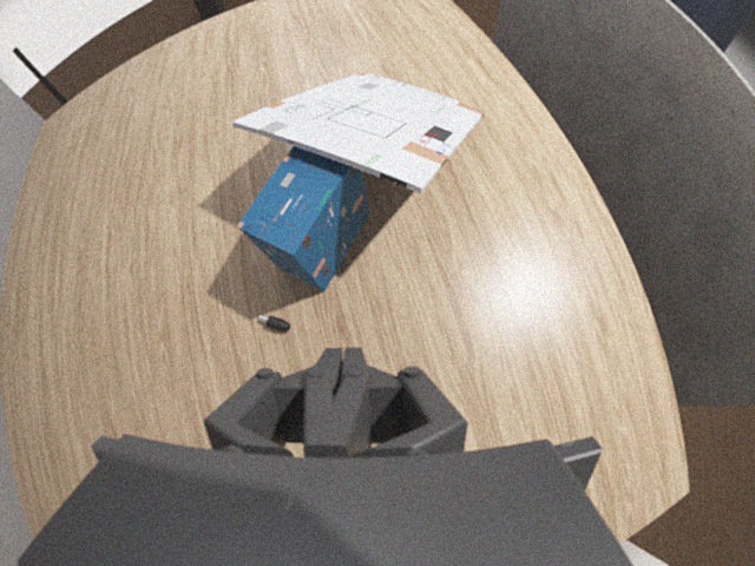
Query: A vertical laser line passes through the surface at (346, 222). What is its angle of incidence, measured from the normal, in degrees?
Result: 90 degrees
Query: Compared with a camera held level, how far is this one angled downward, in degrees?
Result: 74 degrees
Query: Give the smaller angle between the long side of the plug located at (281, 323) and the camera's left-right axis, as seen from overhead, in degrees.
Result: 17 degrees
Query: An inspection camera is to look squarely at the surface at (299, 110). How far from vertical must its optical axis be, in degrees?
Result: 28 degrees
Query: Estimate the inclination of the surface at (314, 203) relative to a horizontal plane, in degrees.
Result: 0 degrees
